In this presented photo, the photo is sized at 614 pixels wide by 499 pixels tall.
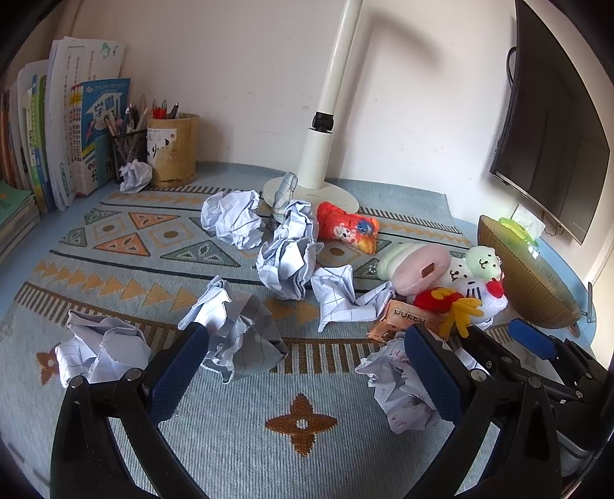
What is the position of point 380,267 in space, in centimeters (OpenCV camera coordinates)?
(8.3, 1.2, 25.0)

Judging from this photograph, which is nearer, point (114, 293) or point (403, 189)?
point (114, 293)

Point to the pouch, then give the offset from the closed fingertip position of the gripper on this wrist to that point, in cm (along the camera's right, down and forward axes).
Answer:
(347, 227), offset (5.4, -7.1, 15.5)

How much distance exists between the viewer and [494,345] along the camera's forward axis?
0.336ft

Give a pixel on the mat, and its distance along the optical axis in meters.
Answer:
(127,269), 0.186 meters

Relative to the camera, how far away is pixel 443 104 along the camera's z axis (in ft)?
1.169

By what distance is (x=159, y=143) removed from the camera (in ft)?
0.952

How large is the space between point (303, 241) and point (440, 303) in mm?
119

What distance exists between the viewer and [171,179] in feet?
1.098

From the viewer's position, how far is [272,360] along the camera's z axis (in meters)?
0.135

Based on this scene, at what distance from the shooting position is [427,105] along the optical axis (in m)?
0.363

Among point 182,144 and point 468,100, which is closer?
point 182,144

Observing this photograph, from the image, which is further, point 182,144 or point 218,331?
point 182,144

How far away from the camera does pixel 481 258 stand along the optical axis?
20.0cm

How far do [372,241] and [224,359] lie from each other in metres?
0.230

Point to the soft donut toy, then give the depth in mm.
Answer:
[420, 267], 163 mm

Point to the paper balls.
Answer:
(234, 221)

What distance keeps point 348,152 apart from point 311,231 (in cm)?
28.2

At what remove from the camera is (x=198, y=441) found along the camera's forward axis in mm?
96

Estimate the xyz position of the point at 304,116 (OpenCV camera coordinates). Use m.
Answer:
(0.000, -0.258, 0.381)

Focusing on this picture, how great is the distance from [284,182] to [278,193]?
0.048ft
